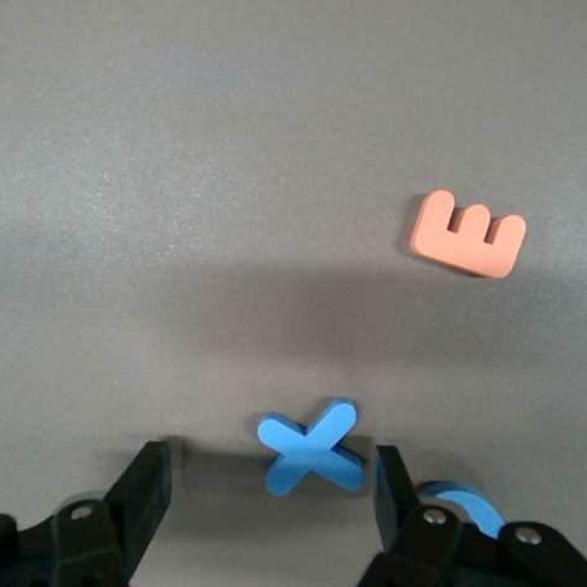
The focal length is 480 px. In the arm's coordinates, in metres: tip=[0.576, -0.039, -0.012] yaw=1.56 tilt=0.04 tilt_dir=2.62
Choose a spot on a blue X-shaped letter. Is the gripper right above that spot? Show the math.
Blue X-shaped letter: pixel (312, 449)
Spot straight below the gripper: (271, 477)
Gap right in the image ≈ 0.014 m
Gap up in the image ≈ 0.014 m
Image right, in the arm's axes = (cos(yaw), sin(yaw)) = (cos(1.56), sin(1.56)) = (0.011, 1.000)
Image up, in the arm's axes = (-sin(yaw), cos(yaw)) = (-1.000, 0.011)
Move = gap right × image right + gap up × image up = 0.014 × (0.011, 1.000) + 0.014 × (-1.000, 0.011) = (-0.014, 0.014) m
Target = tip + move = (0.576, -0.039) + (-0.014, 0.014) = (0.562, -0.025) m
Length of the move = √((-0.014)² + 0.014²) = 0.01980 m
Lined up (within 0.02 m)? 0.01980 < 0.02, so yes
